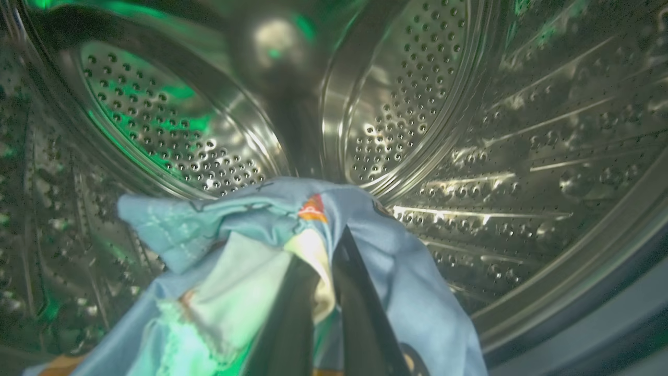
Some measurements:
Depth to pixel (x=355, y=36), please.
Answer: 28.7 centimeters
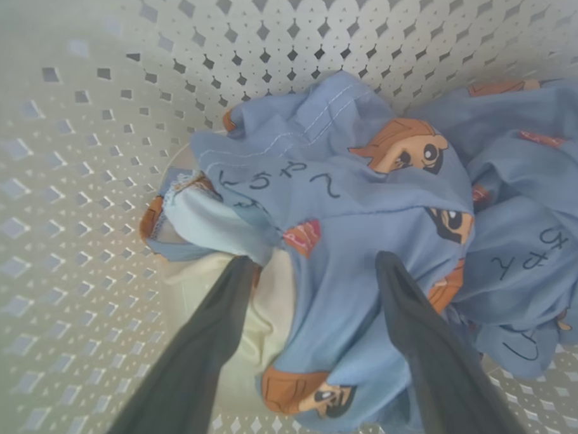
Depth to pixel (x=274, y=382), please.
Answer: 11.4 centimeters
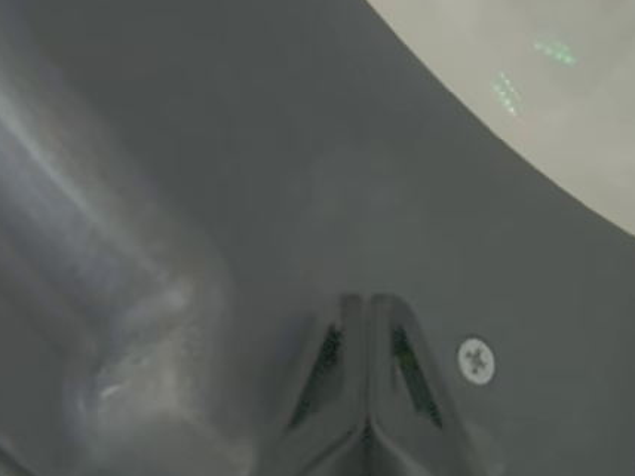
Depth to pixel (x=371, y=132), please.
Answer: 13.9 centimeters
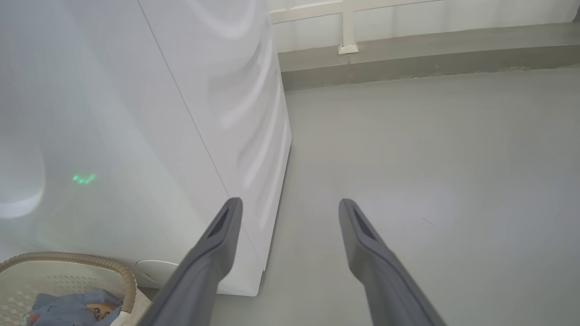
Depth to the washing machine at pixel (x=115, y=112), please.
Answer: 16.0 centimeters
